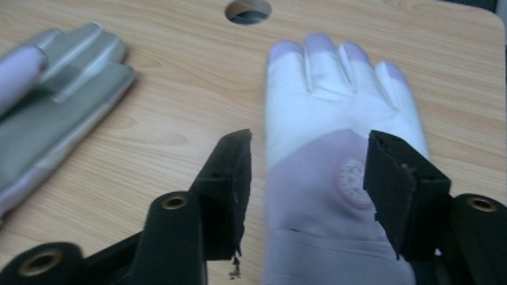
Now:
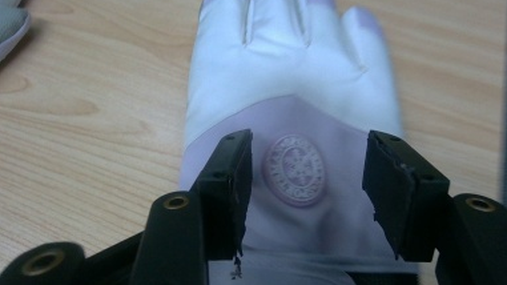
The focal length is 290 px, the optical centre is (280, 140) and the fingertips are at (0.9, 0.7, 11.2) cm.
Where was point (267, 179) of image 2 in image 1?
[338, 189]
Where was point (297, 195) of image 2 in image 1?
[359, 200]
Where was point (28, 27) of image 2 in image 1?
[133, 78]
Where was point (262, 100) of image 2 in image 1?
[327, 134]
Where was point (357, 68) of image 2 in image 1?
[392, 109]
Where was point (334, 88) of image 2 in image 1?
[378, 124]
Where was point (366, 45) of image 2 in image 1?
[396, 92]
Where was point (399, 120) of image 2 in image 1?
[427, 148]
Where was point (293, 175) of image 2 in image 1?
[355, 186]
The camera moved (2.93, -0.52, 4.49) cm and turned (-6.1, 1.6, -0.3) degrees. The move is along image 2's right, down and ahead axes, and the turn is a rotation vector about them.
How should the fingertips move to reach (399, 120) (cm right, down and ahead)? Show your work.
Match in image 1: (427, 148)
Lens distortion: small, but the shift is too small to rely on once the turn is undone
Estimated depth: about 15.2 cm
Right of the camera = (x - centre x) * depth / focal length = (399 - 280) * 15.2 / 290 = 6.2 cm
Down from the camera = (y - centre y) * depth / focal length = (120 - 140) * 15.2 / 290 = -1.0 cm
Offset = (right, down, depth) - fingertips = (6.2, -1.0, 15.2) - (0.9, 0.7, 11.2) = (5.3, -1.7, 4.0) cm
Would closing now pinch that exact spot? no
